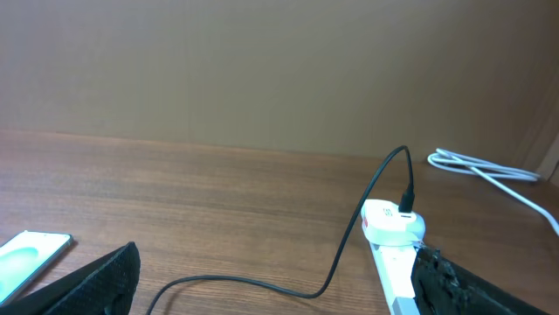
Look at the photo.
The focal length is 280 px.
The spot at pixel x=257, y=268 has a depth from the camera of 13.2 inches.
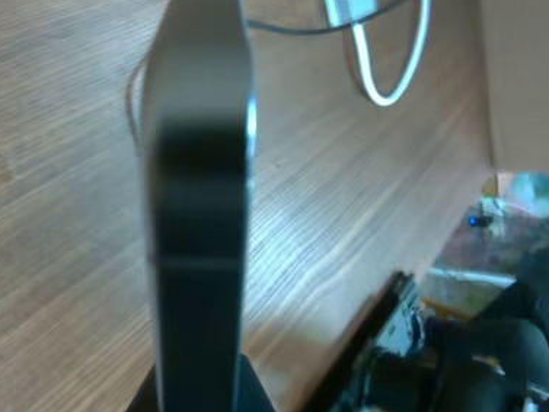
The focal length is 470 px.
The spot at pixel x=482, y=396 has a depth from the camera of 17.5 inches.
